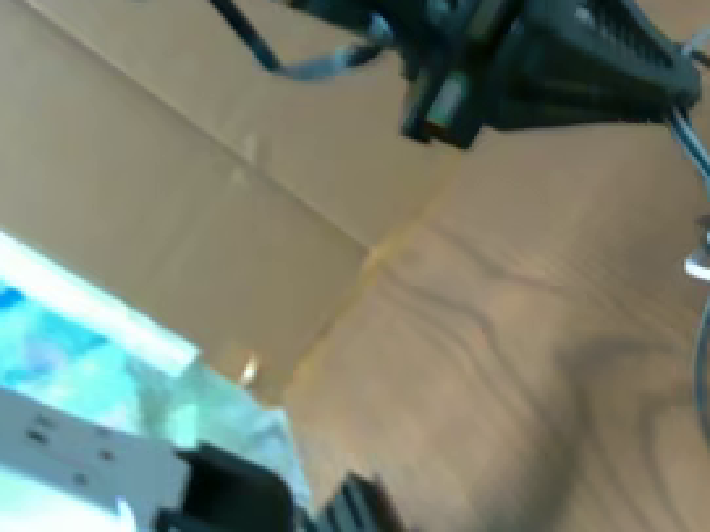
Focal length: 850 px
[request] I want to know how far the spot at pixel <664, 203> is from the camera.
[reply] The picture puts the spot at pixel <664, 203> at a depth of 21.4 in.
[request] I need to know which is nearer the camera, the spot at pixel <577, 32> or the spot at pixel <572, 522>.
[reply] In this photo, of the spot at pixel <577, 32> and the spot at pixel <572, 522>, the one closer to the camera is the spot at pixel <577, 32>.
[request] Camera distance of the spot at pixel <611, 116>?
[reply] Looking through the camera, the spot at pixel <611, 116> is about 12.4 in away.
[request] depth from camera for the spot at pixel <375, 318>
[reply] The spot at pixel <375, 318> sits 35.3 in from the camera.
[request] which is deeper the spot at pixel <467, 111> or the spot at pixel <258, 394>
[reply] From the camera's viewpoint, the farther of the spot at pixel <467, 111> and the spot at pixel <258, 394> is the spot at pixel <258, 394>.
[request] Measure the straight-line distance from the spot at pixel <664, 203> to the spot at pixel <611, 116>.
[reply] A string stretched from the spot at pixel <664, 203> to the spot at pixel <611, 116> would measure 10.0 in.
